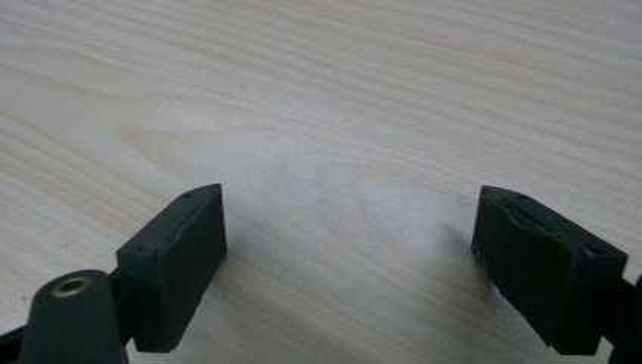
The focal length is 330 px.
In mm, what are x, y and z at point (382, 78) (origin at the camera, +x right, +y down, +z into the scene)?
(27, -45, 140)

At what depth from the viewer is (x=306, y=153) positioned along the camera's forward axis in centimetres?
12.1

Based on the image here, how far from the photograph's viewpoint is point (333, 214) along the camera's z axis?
0.360ft

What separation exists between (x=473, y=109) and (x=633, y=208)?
63mm

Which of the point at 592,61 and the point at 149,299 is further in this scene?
the point at 592,61

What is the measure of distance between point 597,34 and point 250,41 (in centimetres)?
16.2

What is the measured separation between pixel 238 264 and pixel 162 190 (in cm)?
3.9

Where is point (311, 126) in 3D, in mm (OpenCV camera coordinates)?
(-3, -22, 127)

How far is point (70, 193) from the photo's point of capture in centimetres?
11.3

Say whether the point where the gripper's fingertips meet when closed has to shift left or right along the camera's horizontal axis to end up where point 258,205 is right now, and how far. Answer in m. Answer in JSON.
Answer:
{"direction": "left", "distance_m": 0.030}

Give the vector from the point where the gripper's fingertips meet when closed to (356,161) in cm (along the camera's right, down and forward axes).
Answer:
(0.4, -1.6, 0.7)

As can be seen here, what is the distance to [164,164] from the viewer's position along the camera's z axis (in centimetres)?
11.9

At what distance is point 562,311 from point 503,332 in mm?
36

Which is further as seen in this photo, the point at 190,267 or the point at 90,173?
the point at 90,173

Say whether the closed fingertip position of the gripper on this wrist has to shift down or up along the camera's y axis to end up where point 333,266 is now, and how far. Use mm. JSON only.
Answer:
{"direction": "down", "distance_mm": 17}

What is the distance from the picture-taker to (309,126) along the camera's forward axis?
0.13 meters

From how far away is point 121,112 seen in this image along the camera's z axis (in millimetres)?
130

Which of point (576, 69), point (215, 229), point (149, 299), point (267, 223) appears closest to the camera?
point (149, 299)

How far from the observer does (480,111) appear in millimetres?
132

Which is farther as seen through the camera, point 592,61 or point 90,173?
point 592,61

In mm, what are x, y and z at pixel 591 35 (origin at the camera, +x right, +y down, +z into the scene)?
(127, -69, 153)

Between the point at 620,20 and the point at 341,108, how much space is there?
0.478 feet

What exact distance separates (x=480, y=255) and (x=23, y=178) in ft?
0.51

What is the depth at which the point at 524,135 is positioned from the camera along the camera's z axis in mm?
126

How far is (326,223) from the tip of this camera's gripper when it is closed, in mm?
10

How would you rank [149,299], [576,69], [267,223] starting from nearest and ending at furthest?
[149,299]
[267,223]
[576,69]

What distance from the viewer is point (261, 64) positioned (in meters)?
0.14
